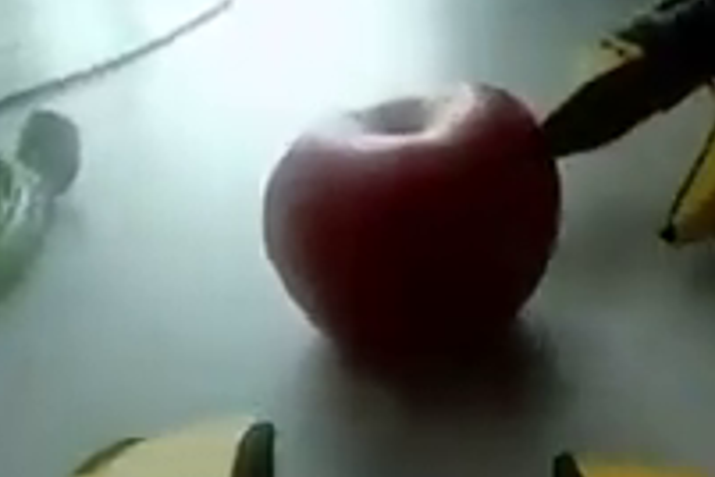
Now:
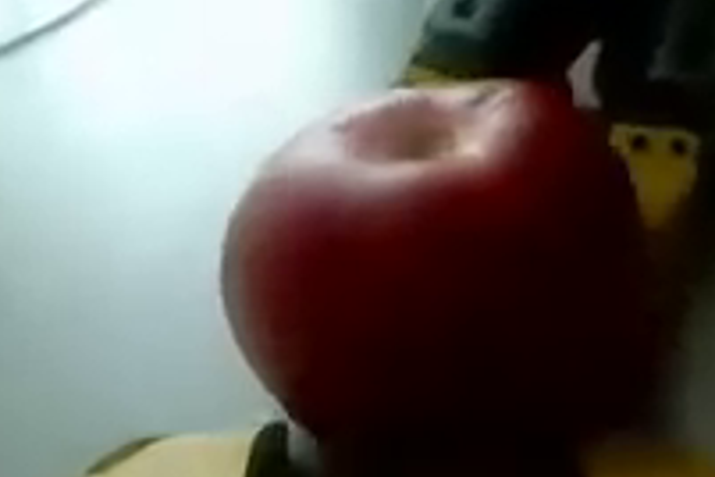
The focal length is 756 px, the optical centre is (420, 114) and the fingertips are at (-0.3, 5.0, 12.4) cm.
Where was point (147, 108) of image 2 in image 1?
[241, 114]
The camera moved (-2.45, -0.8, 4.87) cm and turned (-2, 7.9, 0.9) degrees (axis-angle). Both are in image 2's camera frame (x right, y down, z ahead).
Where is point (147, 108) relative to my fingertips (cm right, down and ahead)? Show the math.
In image 1: (241, 114)
Lens distortion: too large to triangulate
Depth ≈ 26.6 cm
Right of the camera ≈ -10.0 cm
Down from the camera ≈ -0.2 cm
From the fingertips = (right, down, depth) − fingertips = (-10.0, -0.2, 26.6) − (-0.3, 5.0, 12.4) = (-9.7, -5.2, 14.2) cm
Between the fingers? no
